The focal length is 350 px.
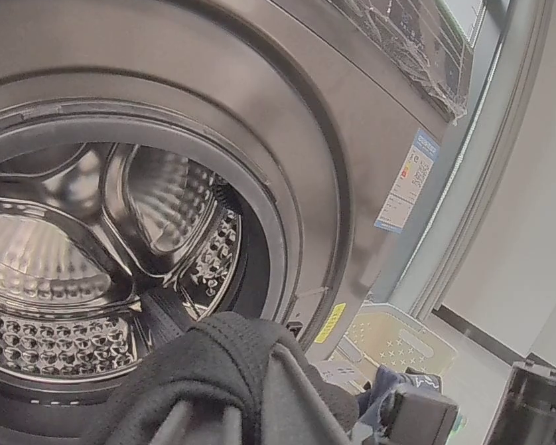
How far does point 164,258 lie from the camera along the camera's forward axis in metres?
0.584

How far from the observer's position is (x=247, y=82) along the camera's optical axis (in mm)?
212

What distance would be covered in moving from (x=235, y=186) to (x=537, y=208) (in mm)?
2350

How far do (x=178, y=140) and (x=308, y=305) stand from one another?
231 mm

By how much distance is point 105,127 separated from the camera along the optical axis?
168mm

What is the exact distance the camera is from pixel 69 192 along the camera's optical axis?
0.432 metres

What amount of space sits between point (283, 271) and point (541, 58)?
257.5 cm

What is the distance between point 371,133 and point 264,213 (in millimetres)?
118

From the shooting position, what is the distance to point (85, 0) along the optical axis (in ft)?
0.443

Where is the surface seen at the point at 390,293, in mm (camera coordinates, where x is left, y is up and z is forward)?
(-695, -447, 2121)

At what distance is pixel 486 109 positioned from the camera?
1.905m

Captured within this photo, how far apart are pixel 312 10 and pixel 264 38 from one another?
4.1 centimetres

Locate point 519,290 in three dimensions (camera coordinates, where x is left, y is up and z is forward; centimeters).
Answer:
(-152.2, -47.3, 196.5)

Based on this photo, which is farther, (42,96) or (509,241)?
(509,241)

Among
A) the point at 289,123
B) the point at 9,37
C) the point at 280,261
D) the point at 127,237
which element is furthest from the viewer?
the point at 127,237

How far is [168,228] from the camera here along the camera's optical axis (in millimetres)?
562

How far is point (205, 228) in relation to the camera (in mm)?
569

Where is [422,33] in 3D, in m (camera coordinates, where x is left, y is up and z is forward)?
(-0.133, 0.163, 0.267)

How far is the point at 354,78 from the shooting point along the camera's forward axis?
24.8 centimetres

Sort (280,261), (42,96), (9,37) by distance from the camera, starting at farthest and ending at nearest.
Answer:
(280,261) → (42,96) → (9,37)

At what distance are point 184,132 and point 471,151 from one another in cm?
217.5

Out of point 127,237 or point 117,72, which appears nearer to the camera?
point 117,72

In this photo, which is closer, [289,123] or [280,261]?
[289,123]
